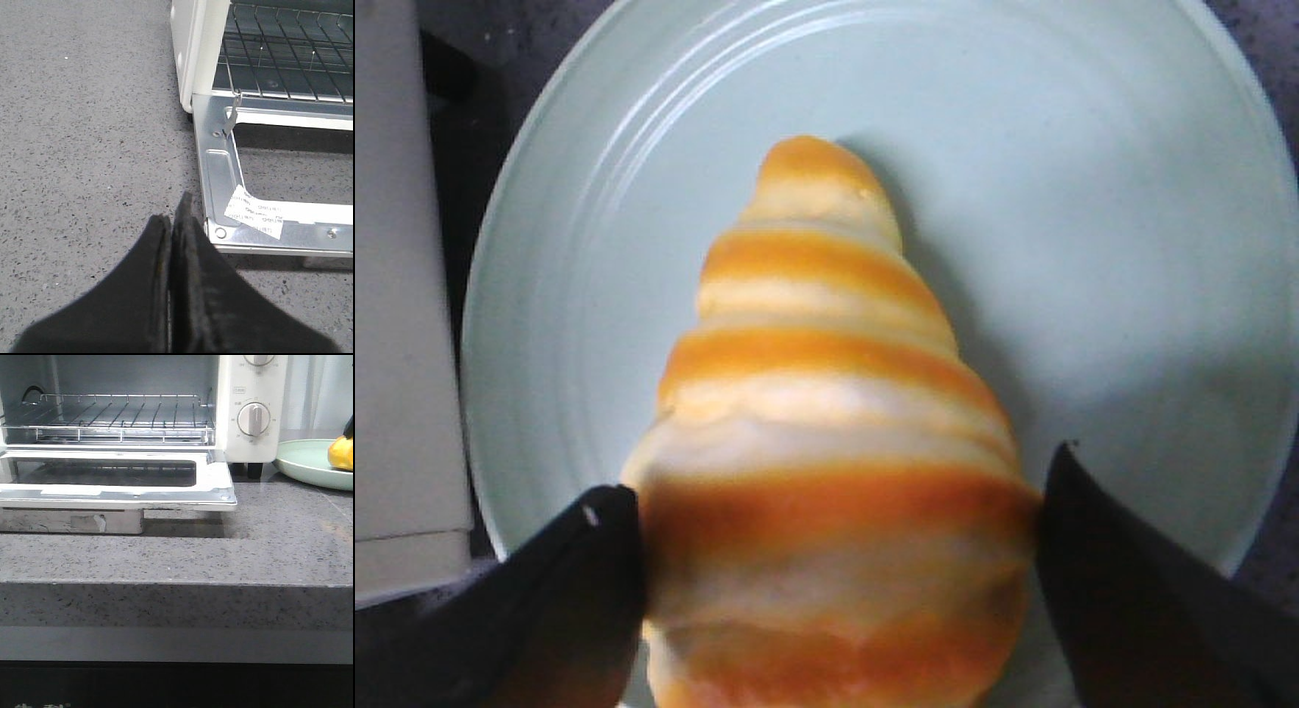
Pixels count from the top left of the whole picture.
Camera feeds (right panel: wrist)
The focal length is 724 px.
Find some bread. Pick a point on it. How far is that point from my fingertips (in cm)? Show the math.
Where the fingertips would meet: at (841, 536), depth ~ 11.7 cm
Bread: at (834, 488), depth ~ 10.9 cm
Forward = object depth - fingertip depth = 10.9 - 11.7 = -0.8 cm
Right of the fingertips ~ -0.1 cm
Down from the fingertips ~ -0.9 cm
Total distance = sqrt(forward**2 + right**2 + down**2) = sqrt((-0.8)**2 + (-0.1)**2 + (-0.9)**2) = 1.2 cm
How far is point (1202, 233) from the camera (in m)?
0.14
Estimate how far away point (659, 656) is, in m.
0.11
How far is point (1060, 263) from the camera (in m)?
0.16
